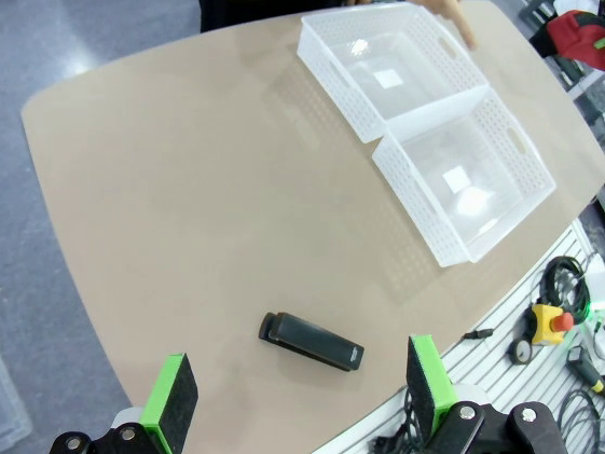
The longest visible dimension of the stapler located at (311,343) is 12.4 centimetres.
